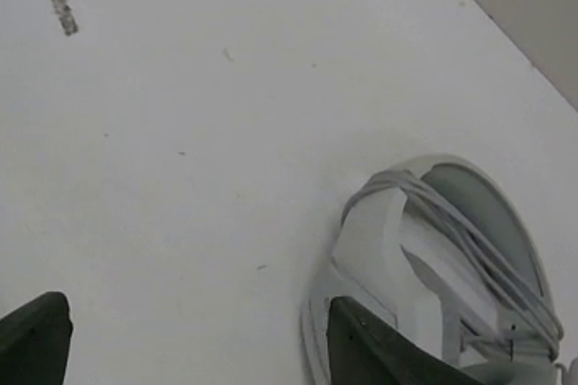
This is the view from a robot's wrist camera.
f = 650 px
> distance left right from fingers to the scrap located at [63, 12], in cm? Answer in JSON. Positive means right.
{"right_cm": -9.6}
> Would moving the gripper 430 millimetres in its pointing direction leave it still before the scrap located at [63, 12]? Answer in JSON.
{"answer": false}
